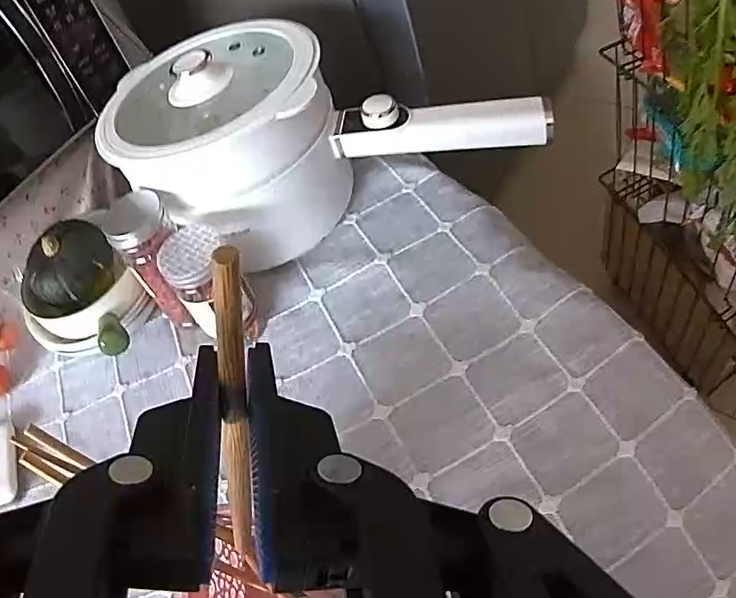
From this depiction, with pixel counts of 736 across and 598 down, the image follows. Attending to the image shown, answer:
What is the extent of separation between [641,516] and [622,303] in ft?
1.64

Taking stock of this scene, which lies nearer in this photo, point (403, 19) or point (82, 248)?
point (82, 248)

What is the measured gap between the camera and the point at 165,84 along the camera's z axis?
505 mm

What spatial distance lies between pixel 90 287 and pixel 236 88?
0.25 metres

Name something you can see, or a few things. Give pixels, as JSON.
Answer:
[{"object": "wooden stick", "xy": [229, 317]}]

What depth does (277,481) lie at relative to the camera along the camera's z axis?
0.279 ft

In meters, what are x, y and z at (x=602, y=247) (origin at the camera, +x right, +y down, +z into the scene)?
(0.364, -0.066, 0.783)

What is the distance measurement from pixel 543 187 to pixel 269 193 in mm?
647

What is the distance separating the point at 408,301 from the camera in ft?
1.67

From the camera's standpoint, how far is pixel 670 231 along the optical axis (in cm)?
58.3

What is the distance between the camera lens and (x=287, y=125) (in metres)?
0.44

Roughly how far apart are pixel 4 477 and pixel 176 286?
27.7cm

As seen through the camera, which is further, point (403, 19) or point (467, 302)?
point (403, 19)

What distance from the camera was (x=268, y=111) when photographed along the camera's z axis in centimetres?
42.4

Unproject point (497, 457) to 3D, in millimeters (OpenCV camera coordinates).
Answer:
(105, 123, 407)

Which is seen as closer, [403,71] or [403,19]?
[403,19]

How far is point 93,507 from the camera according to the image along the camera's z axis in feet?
0.23

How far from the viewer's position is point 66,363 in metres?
0.54
